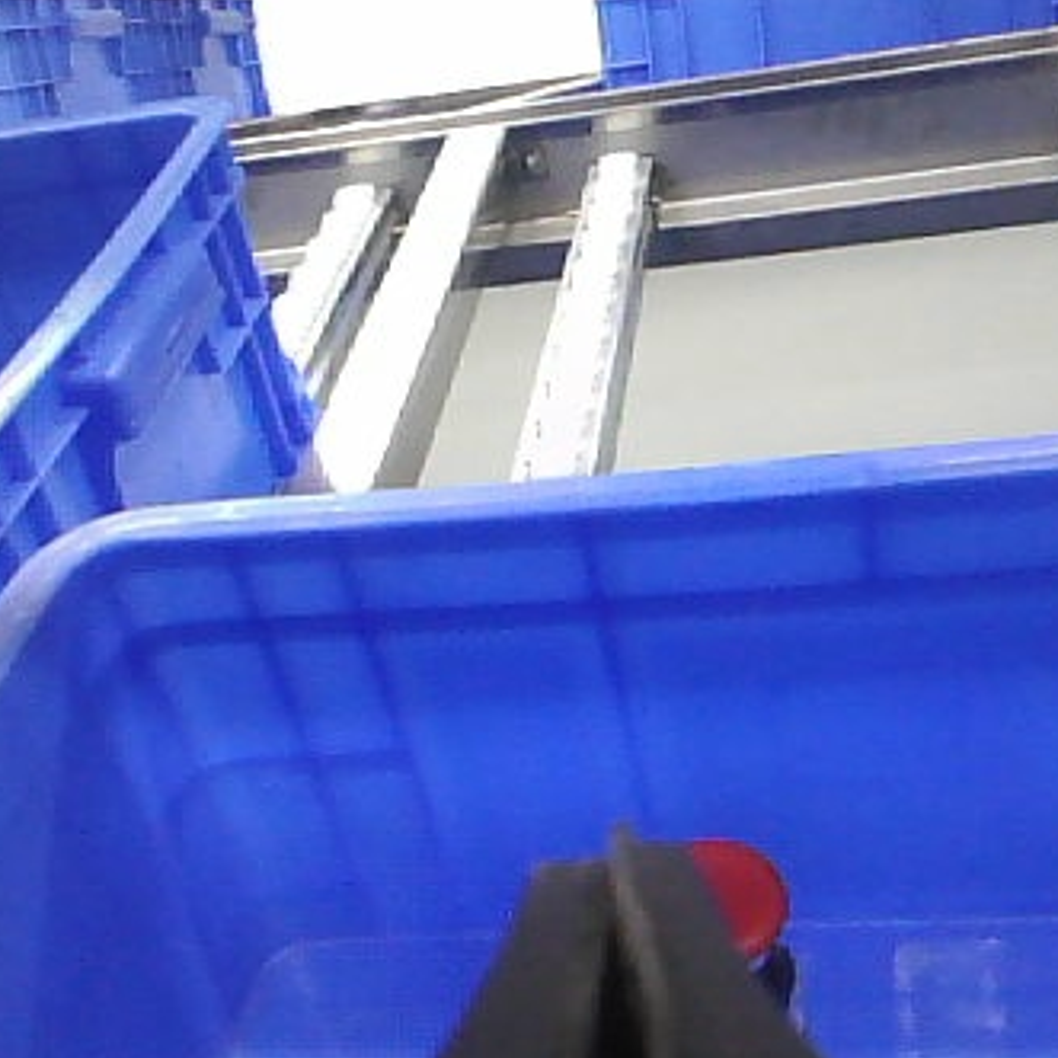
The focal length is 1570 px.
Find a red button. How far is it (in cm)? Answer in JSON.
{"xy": [743, 880], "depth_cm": 38.8}
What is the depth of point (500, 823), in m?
0.454
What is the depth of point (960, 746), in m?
0.418
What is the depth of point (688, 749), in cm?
42.8
